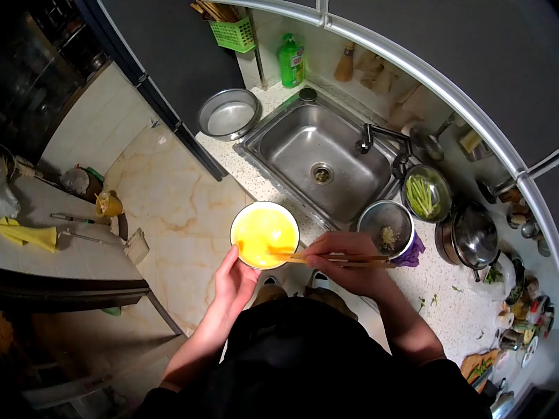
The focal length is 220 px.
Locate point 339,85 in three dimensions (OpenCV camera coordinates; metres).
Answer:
(0.254, -0.532, 0.792)

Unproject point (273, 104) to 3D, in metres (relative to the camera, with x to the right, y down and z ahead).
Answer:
(-0.031, -0.468, 0.879)

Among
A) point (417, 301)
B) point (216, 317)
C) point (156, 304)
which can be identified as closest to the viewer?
point (216, 317)

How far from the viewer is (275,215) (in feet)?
1.243

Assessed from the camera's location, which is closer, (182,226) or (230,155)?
(230,155)

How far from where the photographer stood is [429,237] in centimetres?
68.4

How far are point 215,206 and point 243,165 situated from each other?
0.891 meters

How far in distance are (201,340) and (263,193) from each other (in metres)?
0.550

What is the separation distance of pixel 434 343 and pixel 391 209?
0.531 m

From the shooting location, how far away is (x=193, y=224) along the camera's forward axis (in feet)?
5.121

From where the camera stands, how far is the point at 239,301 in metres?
0.373

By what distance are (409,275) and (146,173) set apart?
7.008 ft

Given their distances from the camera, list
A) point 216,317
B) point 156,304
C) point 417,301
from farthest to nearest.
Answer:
point 156,304 → point 417,301 → point 216,317

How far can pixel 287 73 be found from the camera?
32.35 inches

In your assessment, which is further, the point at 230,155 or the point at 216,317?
the point at 230,155

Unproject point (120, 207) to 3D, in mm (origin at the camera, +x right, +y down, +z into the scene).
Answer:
(-1469, -8, 1591)

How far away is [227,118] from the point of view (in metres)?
0.857

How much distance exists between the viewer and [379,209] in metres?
0.723

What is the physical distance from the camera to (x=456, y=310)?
59.2 centimetres

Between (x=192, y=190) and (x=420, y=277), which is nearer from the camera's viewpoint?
(x=420, y=277)

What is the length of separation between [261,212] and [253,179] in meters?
0.436

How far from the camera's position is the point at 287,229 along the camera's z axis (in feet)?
1.221

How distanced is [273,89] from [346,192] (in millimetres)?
593
